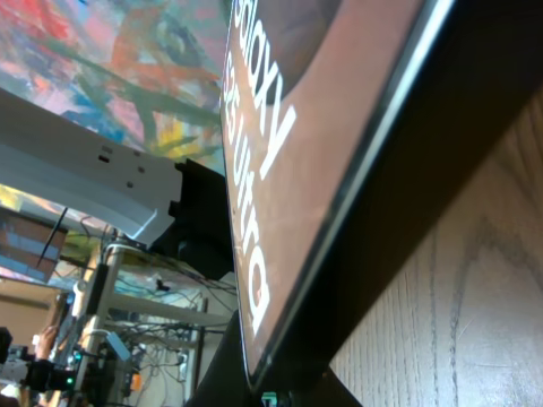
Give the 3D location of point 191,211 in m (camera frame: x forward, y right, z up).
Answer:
(0.307, -0.068, -0.007)

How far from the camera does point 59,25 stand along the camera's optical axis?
84.7 centimetres

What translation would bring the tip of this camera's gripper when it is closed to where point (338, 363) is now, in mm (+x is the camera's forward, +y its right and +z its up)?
(229, 63, -106)

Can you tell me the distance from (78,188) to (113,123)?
101.6 cm

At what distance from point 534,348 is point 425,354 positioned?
0.069 meters

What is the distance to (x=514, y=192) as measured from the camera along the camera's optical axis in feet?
0.807

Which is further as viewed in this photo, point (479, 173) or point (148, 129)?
point (148, 129)

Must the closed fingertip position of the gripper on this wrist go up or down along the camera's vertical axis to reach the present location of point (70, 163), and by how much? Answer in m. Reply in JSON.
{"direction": "up", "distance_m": 0.063}

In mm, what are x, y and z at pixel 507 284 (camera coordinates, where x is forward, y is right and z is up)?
(231, 145, -50)

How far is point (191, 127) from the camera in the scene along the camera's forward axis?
1158 millimetres

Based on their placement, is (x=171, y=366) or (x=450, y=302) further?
(x=171, y=366)

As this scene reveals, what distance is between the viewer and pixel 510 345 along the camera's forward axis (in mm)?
219

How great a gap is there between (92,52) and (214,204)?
0.819 metres

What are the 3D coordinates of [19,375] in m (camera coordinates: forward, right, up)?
(1.058, -0.754, -0.517)

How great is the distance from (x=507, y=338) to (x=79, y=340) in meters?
1.396

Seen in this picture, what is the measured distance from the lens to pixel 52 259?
1737mm

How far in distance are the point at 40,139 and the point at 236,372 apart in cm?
24.5

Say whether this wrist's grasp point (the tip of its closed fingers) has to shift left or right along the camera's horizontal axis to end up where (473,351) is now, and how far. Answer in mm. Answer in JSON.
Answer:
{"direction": "right", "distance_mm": 131}

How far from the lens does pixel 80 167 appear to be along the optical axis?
10.05 inches

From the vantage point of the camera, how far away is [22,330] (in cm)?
315.0

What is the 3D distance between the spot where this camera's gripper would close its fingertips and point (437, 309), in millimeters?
212

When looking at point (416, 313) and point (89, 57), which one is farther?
point (89, 57)

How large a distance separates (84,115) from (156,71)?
1.138 feet

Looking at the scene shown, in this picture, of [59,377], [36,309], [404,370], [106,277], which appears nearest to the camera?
[404,370]

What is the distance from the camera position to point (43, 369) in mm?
1118

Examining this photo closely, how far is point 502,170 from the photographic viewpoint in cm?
25.7

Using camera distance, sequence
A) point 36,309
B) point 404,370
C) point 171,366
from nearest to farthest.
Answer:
point 404,370 < point 171,366 < point 36,309
